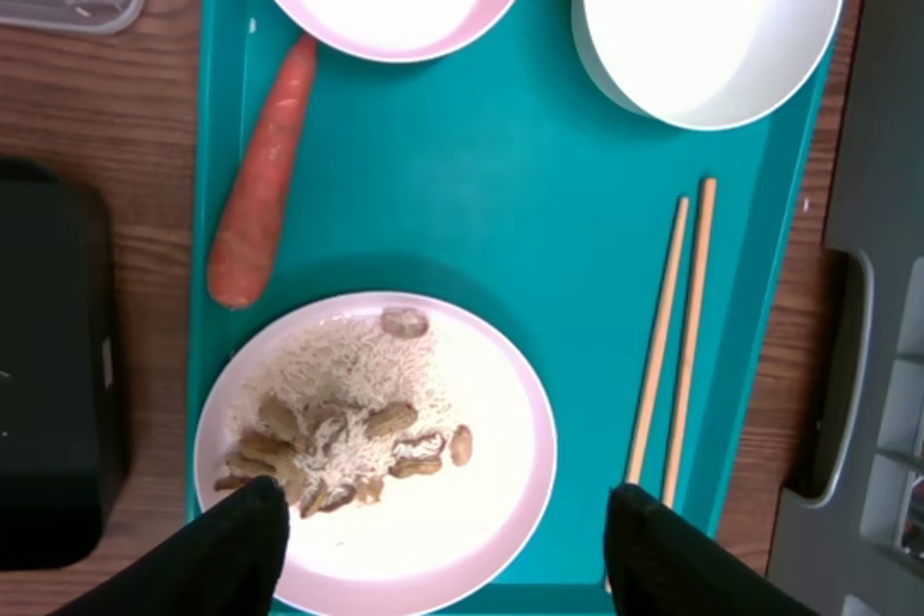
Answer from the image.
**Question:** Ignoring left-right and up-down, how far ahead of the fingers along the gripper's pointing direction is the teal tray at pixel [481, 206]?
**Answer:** 21 cm

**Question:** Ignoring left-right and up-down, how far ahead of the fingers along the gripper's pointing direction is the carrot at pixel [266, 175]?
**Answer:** 18 cm

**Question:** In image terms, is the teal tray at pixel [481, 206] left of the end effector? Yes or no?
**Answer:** no

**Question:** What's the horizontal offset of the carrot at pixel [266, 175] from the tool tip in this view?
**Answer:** left by 8 cm

